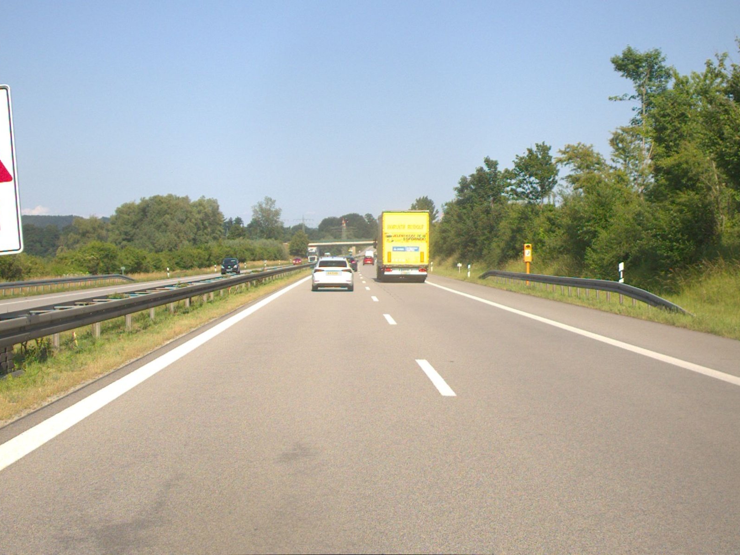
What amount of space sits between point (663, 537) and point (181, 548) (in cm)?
257

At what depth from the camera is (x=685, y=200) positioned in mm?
56549

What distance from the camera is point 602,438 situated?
42.8 feet

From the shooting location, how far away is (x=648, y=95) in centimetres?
7710

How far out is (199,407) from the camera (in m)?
15.3

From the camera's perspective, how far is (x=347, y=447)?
12238 millimetres

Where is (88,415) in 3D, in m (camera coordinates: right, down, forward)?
(-2.60, 1.26, 14.60)

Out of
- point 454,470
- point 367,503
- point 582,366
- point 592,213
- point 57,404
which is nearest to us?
point 367,503

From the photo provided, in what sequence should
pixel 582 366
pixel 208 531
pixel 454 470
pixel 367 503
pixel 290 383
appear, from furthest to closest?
pixel 582 366, pixel 290 383, pixel 454 470, pixel 367 503, pixel 208 531

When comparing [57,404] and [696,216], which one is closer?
[57,404]

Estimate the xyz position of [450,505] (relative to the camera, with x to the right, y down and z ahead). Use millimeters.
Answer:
(481, 1355, 9486)

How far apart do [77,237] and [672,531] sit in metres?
11.6

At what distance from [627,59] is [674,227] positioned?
72.3ft

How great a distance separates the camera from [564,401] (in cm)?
1628

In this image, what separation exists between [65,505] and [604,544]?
3.24 m

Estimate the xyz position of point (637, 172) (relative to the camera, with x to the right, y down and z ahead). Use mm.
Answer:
(12441, -4864, 73761)

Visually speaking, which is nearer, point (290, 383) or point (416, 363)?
point (290, 383)

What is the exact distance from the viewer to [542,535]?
27.8ft

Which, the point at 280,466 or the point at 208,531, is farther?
the point at 280,466

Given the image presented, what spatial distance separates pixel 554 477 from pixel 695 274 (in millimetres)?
45616

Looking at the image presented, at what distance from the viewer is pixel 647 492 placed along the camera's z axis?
1004 cm

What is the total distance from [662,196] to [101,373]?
4446 cm

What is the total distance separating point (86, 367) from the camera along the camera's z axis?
20177 mm
